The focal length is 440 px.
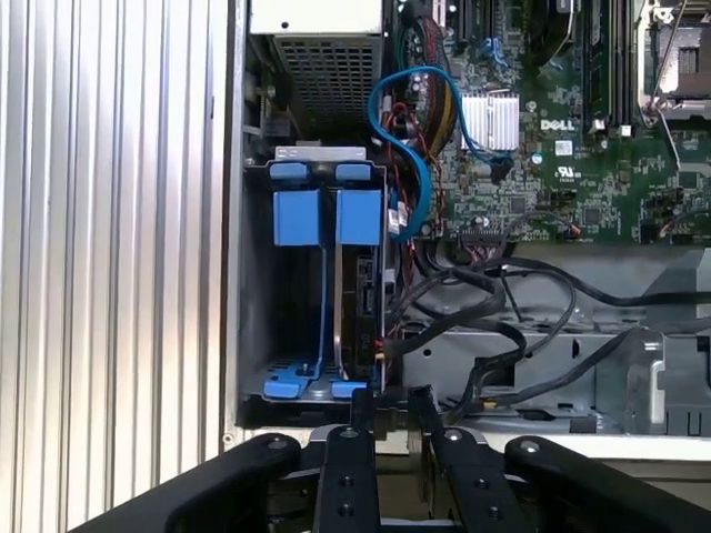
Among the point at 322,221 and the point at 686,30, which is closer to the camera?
the point at 322,221

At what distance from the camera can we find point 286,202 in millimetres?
211

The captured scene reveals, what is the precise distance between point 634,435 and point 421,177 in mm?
162

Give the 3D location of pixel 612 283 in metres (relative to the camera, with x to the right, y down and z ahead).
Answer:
(0.208, 0.009, 0.351)

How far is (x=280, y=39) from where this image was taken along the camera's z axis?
0.206 meters

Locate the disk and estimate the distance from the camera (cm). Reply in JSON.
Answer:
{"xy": [358, 217], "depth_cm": 21.0}

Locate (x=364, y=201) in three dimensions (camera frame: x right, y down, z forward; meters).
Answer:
(0.005, -0.034, 0.211)

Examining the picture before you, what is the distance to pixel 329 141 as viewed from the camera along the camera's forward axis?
1.123 ft

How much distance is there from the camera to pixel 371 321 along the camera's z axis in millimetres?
210

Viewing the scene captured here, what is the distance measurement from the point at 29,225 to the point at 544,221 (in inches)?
16.93

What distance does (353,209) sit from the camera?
0.210 metres

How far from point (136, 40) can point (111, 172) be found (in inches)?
4.60

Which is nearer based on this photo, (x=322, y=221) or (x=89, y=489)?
(x=322, y=221)

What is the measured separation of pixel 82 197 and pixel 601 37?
0.434 meters

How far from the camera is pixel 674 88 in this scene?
0.338m

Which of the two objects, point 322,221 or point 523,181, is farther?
point 523,181

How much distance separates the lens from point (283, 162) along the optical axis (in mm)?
211

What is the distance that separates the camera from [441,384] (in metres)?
0.263
